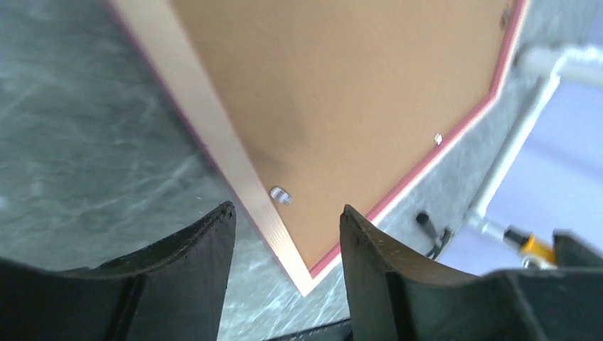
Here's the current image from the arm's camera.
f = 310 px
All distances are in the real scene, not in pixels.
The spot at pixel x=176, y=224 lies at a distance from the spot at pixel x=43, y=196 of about 6 cm.
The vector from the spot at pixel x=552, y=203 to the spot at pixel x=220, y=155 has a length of 87 cm.
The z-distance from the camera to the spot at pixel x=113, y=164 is 13 cm.
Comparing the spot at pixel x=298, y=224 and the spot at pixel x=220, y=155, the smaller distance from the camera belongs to the spot at pixel x=220, y=155.
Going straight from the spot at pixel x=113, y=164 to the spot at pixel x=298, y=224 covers 14 cm.
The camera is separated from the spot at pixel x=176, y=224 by 17 cm.
